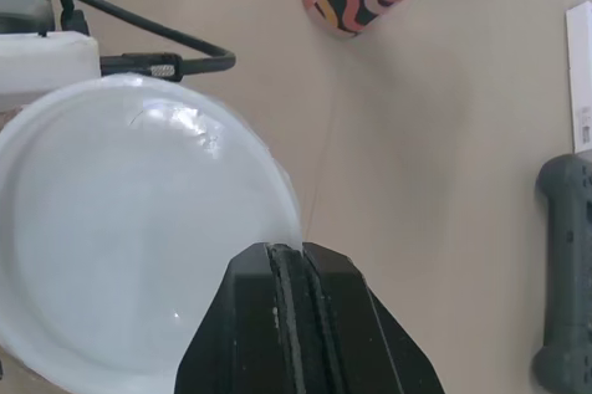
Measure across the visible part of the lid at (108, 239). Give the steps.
True size ≈ 6.7 cm
Opposite edges: (15, 354), (219, 104)
Size in pixels = √((219 - 15)² + (354 - 104)²) = 323 px
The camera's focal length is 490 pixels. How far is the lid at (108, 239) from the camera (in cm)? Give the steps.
Distance from the camera = focal length · true size / size in pixels = 490 · 6.7 / 323 = 10.2 cm
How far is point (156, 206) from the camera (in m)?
0.109
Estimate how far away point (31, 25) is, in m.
0.196
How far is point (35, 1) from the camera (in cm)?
19.6
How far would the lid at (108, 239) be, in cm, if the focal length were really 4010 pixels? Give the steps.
Distance from the camera = focal length · true size / size in pixels = 4010 · 6.7 / 323 = 83.2 cm
